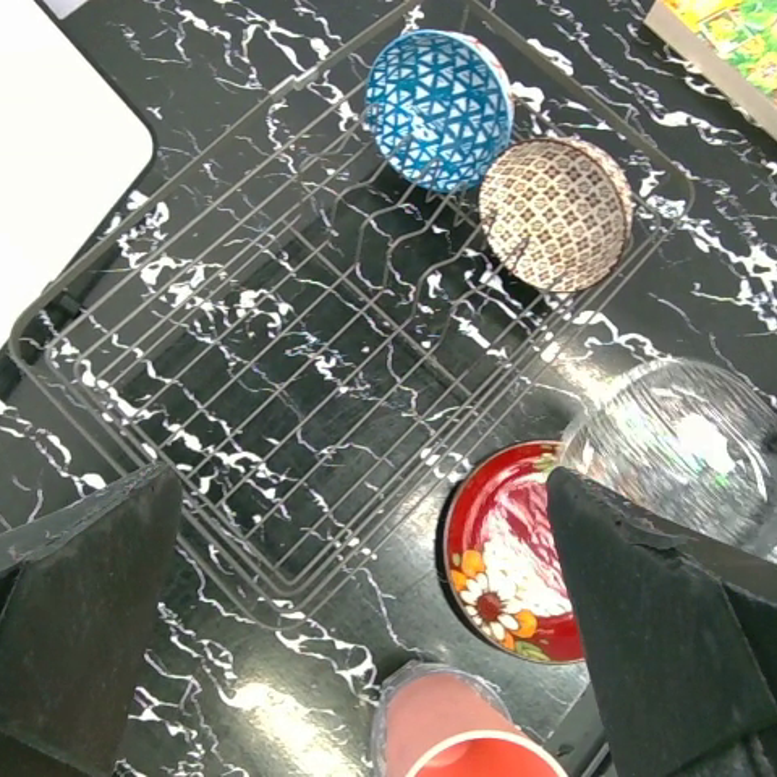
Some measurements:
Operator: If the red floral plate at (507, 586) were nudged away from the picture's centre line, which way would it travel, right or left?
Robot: right
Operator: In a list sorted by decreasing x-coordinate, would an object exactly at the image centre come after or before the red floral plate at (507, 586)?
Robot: after
